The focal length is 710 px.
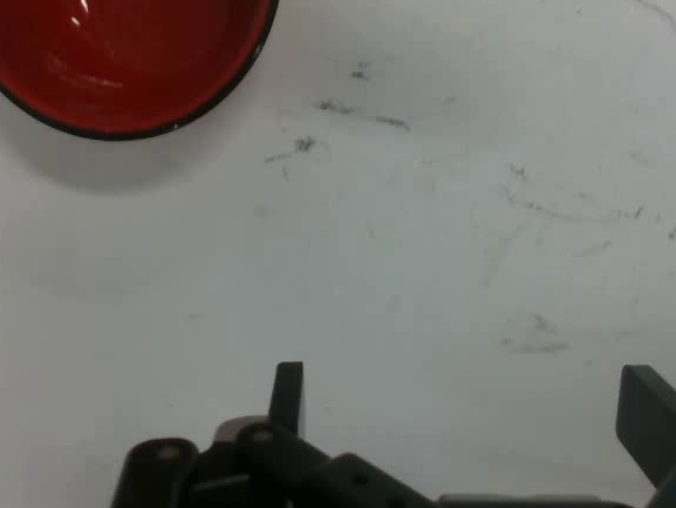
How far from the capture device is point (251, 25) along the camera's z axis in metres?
0.345

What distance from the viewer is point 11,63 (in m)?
0.335

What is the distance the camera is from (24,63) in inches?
13.41

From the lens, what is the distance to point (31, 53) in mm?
346

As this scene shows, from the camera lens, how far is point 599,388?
363 millimetres

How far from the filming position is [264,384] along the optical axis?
383 mm
